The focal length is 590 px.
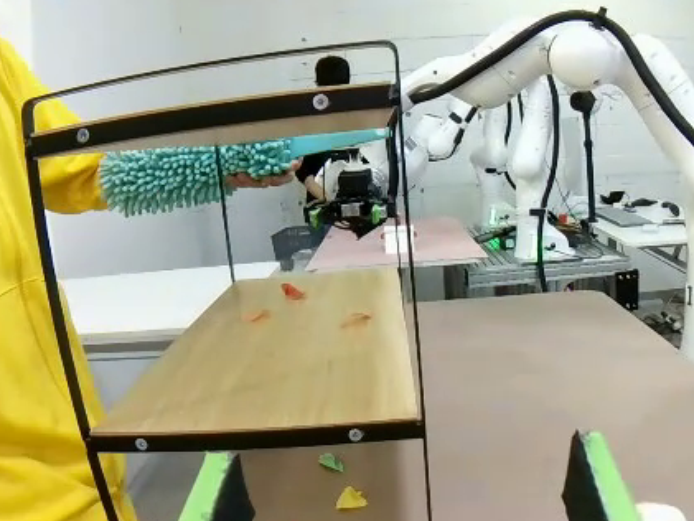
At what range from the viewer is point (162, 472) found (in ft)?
1.947

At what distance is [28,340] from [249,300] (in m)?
0.228

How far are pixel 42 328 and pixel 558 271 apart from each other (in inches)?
68.31

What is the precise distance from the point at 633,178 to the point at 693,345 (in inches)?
112.52

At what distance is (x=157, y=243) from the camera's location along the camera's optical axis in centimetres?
277.5

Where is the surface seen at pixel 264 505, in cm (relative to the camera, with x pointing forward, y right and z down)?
(51.0, -7.7, 22.3)

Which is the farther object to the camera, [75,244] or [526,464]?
[75,244]

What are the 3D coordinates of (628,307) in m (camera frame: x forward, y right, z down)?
(1.986, 1.020, 0.160)

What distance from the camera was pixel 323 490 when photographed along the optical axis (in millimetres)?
527

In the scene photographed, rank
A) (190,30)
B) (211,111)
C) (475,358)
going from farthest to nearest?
(190,30), (475,358), (211,111)

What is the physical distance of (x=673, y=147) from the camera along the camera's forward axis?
83.7 cm

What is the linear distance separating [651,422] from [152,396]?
49.8 centimetres

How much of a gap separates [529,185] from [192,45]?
7.956ft

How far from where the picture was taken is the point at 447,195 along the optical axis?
3.531 metres

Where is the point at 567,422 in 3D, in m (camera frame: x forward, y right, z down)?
(0.591, 0.237, 0.173)

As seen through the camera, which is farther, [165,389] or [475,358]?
[475,358]

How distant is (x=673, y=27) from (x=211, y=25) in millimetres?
2983

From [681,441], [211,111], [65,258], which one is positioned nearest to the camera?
[211,111]

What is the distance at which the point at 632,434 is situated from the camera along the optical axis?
1.782 feet

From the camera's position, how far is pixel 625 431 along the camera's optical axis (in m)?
0.553

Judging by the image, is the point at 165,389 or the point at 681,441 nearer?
the point at 165,389

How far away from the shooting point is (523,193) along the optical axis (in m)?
2.011

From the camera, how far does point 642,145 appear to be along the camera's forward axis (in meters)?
3.375
